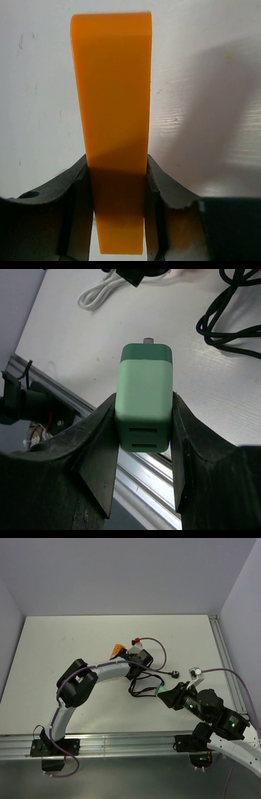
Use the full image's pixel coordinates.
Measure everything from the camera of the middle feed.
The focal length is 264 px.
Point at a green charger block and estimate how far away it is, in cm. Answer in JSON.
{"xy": [145, 392], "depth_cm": 12.1}
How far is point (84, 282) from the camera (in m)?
0.628
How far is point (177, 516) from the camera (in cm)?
33.7
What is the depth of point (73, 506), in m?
0.073
